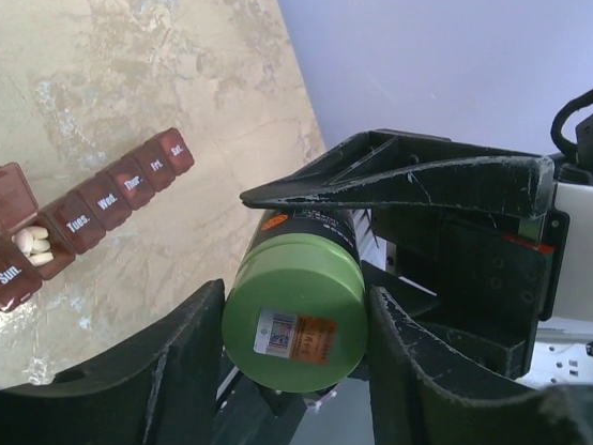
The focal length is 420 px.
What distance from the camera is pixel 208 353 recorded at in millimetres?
109

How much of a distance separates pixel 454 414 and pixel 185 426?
63mm

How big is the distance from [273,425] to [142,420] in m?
0.467

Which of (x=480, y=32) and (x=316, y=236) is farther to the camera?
(x=480, y=32)

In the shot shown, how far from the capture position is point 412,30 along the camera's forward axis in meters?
0.572

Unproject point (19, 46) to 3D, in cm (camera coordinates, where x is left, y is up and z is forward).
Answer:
(19.6, 12.5, 30.4)

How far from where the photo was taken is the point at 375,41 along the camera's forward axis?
0.602 metres

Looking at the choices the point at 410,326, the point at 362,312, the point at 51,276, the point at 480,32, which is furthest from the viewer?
the point at 480,32

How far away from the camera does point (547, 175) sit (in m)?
0.141

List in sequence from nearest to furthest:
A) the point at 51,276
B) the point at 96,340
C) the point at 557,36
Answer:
1. the point at 51,276
2. the point at 96,340
3. the point at 557,36

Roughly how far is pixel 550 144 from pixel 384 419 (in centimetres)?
59.6

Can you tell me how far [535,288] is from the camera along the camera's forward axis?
0.162 metres

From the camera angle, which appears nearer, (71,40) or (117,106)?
(71,40)

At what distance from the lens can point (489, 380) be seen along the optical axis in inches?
2.64

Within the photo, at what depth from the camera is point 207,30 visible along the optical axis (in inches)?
18.29

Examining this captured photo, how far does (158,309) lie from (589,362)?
0.427 meters

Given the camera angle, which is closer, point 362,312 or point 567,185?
point 362,312

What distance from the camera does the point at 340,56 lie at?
63.4 centimetres

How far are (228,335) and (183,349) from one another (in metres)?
0.049

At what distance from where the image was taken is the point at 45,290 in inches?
11.97

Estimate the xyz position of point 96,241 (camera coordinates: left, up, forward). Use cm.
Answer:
(14.7, -1.4, 31.5)

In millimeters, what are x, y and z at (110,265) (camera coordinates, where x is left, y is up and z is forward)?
(151, -35, 347)

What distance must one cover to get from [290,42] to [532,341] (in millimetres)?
556
